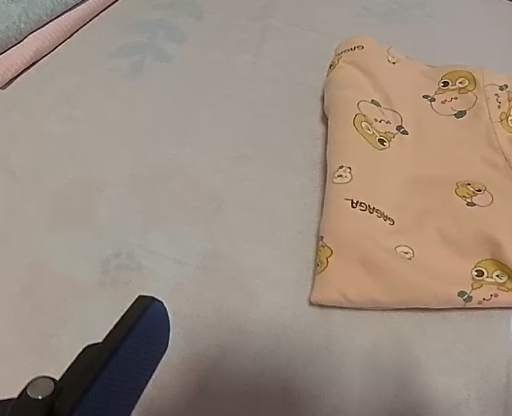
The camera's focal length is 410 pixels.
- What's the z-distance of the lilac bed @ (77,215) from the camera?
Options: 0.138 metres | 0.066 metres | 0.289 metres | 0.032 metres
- 0.289 metres
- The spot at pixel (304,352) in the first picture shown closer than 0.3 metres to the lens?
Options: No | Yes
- Yes
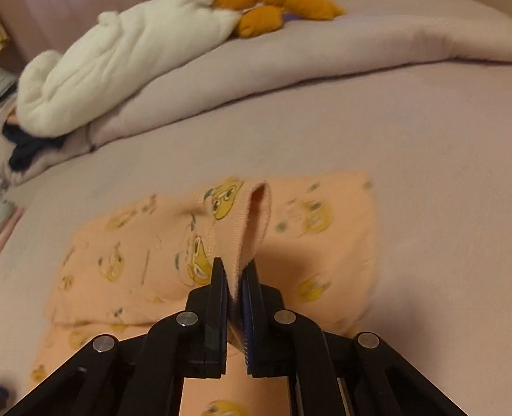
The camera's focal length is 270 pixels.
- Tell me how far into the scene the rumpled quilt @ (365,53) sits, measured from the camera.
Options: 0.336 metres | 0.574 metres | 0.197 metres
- 0.336 metres
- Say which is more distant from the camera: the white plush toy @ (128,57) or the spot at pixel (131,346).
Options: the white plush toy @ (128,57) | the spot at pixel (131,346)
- the white plush toy @ (128,57)
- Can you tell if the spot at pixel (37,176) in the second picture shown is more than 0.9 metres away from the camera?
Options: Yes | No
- No
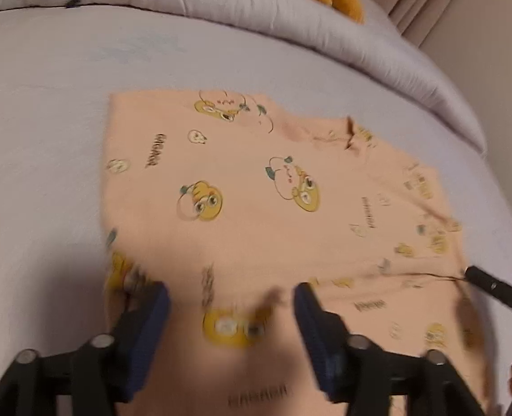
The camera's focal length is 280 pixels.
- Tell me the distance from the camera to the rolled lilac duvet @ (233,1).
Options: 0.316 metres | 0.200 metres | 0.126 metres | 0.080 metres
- 0.316 metres
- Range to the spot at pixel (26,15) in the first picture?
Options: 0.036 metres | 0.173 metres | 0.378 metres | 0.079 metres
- 0.378 metres
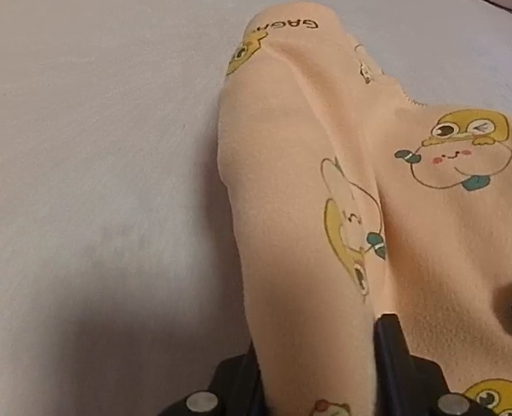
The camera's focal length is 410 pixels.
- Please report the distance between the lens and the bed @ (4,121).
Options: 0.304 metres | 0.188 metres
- 0.188 metres
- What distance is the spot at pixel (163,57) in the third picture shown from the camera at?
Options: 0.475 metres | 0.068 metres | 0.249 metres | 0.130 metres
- 0.249 metres
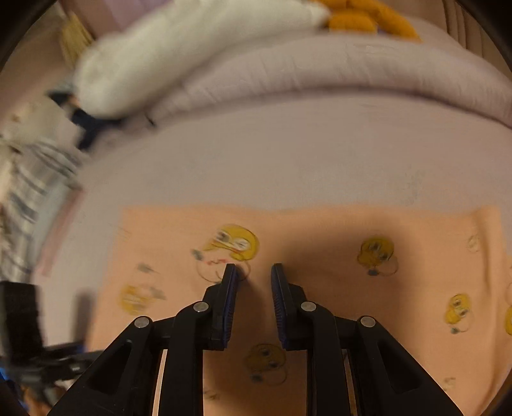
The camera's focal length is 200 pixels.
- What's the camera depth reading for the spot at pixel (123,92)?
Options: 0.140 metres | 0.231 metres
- 0.231 metres
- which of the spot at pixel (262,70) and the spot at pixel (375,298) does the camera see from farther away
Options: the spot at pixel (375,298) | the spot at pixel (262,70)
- the spot at pixel (262,70)
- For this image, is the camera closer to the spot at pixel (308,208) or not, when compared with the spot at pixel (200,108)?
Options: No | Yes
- Yes
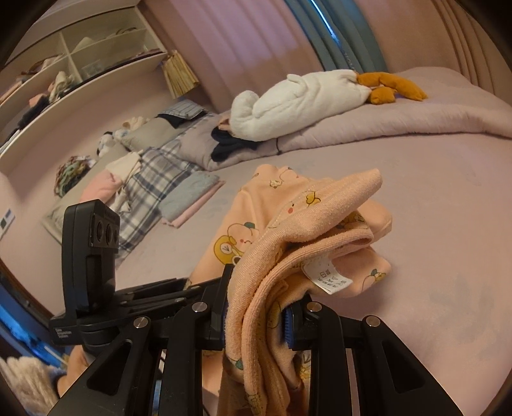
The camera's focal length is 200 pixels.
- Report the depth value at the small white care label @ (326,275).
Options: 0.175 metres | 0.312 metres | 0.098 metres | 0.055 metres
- 0.098 metres
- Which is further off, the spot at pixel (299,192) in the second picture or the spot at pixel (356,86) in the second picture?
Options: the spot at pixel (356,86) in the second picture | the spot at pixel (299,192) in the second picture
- the spot at pixel (356,86) in the second picture
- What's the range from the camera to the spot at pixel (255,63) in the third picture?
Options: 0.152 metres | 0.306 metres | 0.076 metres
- 0.306 metres
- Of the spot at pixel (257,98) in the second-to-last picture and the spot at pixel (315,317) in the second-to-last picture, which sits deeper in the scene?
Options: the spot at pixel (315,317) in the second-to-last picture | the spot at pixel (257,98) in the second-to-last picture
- the spot at pixel (257,98) in the second-to-last picture
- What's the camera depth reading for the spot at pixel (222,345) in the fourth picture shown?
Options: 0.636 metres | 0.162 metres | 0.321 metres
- 0.162 metres
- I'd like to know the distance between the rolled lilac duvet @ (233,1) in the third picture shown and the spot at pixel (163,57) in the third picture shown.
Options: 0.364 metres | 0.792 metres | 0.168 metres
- 0.168 metres
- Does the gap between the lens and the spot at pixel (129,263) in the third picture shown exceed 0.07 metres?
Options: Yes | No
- Yes
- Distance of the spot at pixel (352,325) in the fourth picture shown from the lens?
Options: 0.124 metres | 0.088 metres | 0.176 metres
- 0.088 metres
